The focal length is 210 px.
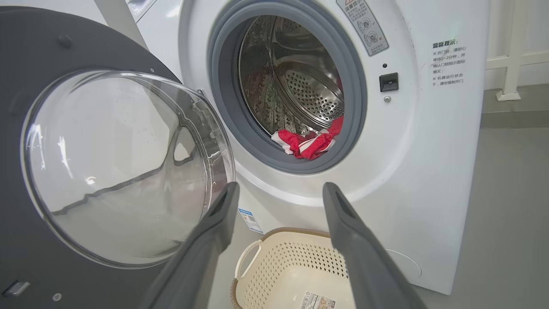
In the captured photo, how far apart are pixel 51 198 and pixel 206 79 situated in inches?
12.73

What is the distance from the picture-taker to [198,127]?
0.33 metres

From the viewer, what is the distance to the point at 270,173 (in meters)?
0.49

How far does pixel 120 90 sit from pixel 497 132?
39.74 inches

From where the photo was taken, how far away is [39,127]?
177 millimetres

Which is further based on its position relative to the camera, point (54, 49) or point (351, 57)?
point (351, 57)

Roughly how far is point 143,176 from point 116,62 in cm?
14.1

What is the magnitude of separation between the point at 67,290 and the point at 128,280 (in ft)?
0.19

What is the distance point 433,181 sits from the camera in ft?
0.90

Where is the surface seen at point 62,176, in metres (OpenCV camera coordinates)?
(-0.197, 0.021, 0.188)

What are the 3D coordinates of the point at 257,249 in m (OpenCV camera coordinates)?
(-0.042, 0.239, 0.528)

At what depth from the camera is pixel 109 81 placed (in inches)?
9.32

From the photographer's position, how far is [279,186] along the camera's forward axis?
49.8 centimetres

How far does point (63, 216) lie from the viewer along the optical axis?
182mm

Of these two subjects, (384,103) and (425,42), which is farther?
(384,103)

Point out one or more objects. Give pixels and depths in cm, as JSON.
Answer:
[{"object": "blue label sticker", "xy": [249, 219], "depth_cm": 66.3}]

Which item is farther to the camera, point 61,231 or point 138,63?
point 138,63

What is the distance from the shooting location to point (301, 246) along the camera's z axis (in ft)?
1.69
